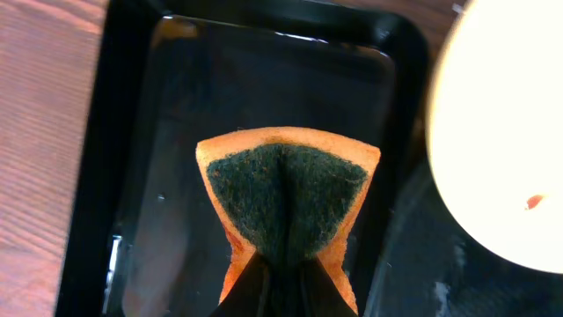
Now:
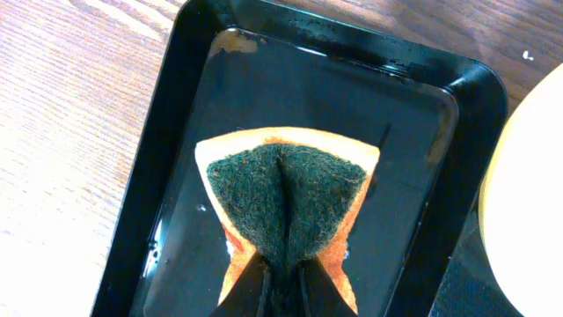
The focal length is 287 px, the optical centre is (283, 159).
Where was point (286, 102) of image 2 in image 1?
[230, 82]
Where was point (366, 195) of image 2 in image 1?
hidden
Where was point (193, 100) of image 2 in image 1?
[143, 91]
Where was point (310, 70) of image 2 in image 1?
[250, 49]
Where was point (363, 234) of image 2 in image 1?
hidden
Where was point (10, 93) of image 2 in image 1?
out of view
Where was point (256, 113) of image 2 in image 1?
[203, 96]
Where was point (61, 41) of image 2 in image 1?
[11, 47]
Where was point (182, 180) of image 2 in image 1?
[139, 169]
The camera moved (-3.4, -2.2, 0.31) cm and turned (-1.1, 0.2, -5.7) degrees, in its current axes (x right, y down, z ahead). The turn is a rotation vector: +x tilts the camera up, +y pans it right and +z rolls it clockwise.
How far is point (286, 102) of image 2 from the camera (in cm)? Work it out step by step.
In image 1: (230, 82)
Lens distortion: small
With the camera's turn undone = (230, 82) rotated by (1.1, -0.2, 5.7) degrees = (237, 71)
Shift in x = 237 - 286 = -49 px
Pixels from centre = 237 - 283 = -46 px
Depth = (focal length * move right - pixels from centre * move ahead) / shift = (287 * (-3.4) - (-46) * 0.31) / (-49) = (-975.8 - (-14.26)) / (-49) = -961.54 / (-49) = 19.6 cm
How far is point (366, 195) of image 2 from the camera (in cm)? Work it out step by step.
In image 1: hidden, so can't triangulate
Estimated depth ≈ 19.2 cm
